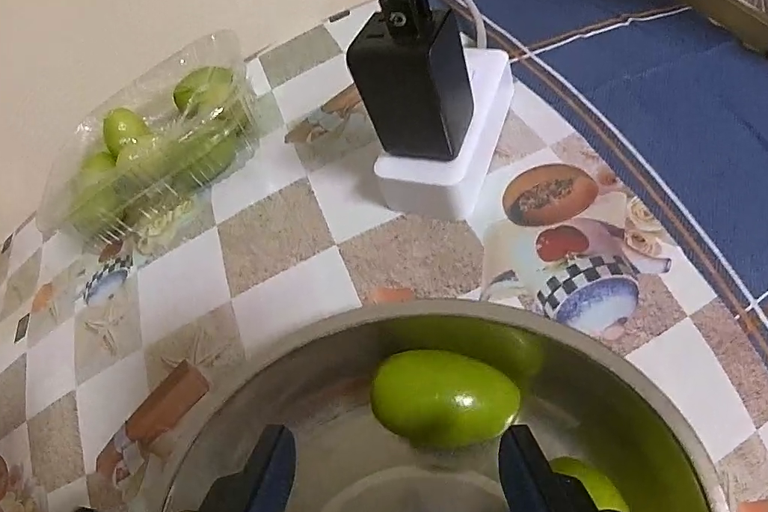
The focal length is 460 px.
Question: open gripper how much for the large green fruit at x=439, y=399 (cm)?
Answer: Approximately 4 cm

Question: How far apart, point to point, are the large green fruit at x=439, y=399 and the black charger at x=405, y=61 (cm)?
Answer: Approximately 13 cm

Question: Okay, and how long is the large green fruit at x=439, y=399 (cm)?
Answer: Approximately 6 cm

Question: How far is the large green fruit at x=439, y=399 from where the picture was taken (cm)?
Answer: Approximately 16 cm

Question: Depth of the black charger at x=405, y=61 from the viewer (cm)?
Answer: Approximately 16 cm

